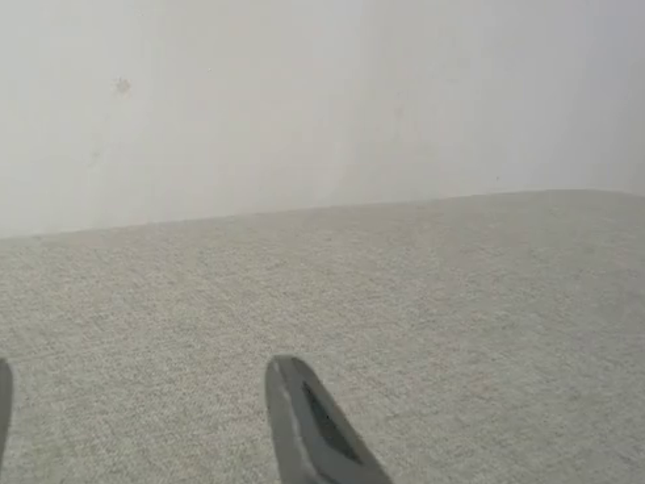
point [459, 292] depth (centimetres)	30
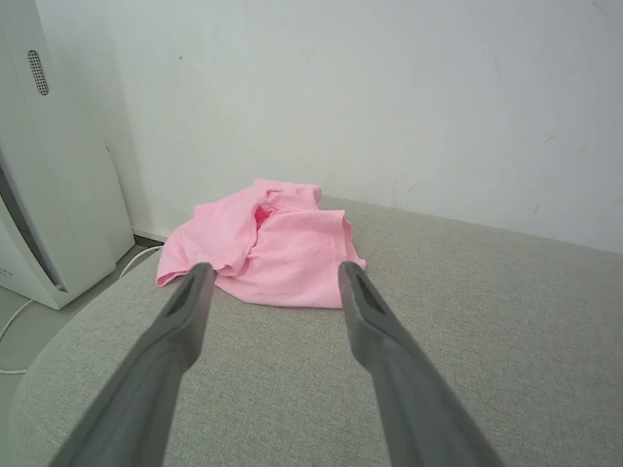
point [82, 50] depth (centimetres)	77
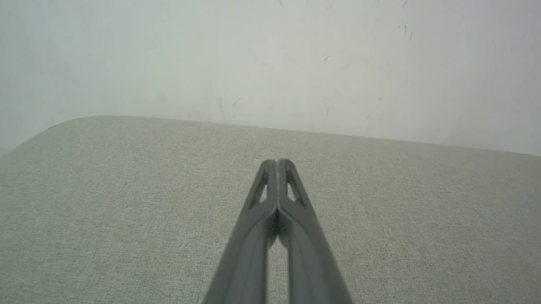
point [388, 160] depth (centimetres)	42
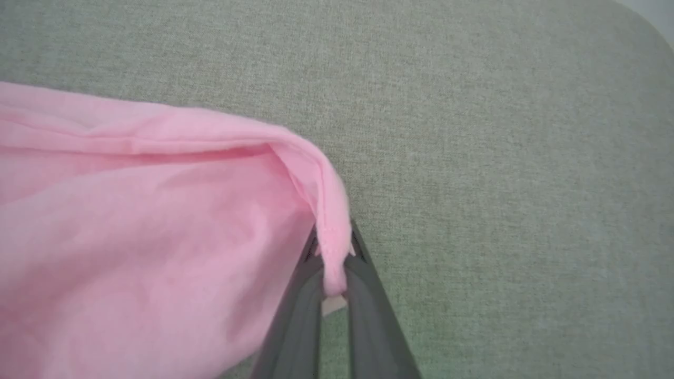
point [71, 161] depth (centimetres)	11
